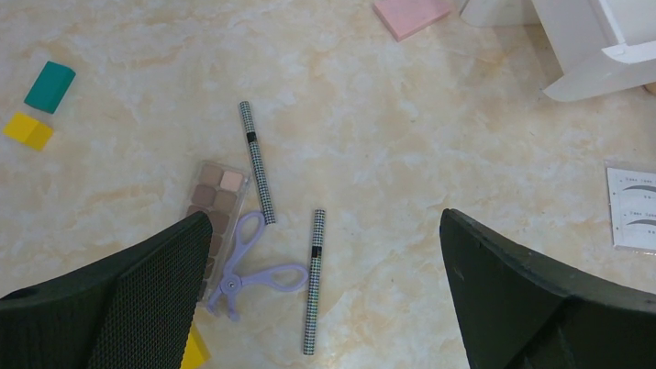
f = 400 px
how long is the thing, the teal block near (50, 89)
2.0 inches

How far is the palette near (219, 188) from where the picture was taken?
15.3 inches

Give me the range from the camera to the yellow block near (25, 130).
14.6 inches

